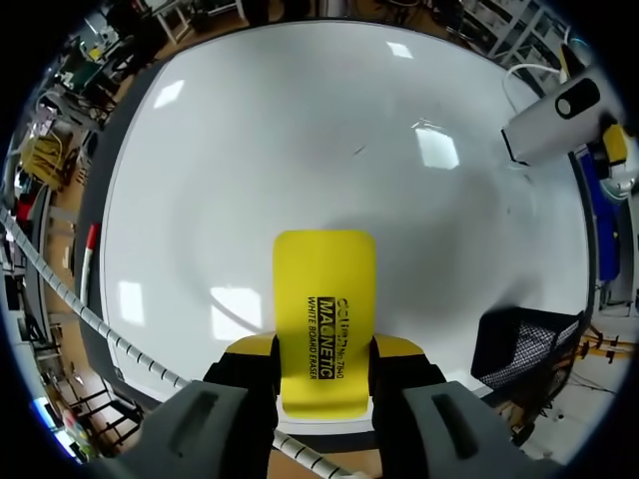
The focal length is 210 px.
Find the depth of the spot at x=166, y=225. 167 millimetres.
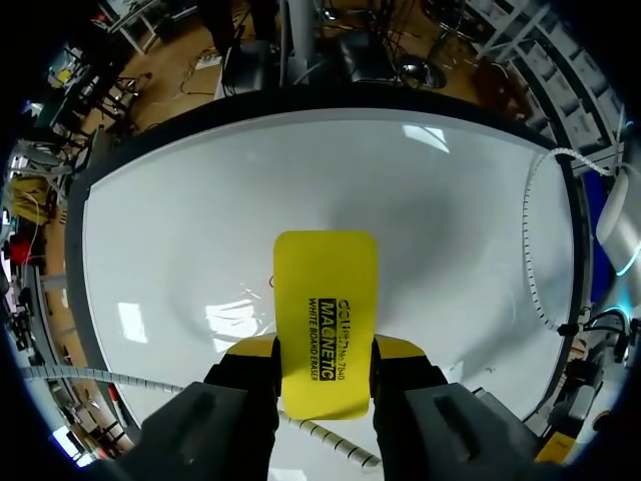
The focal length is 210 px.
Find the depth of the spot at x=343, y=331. 90 millimetres.
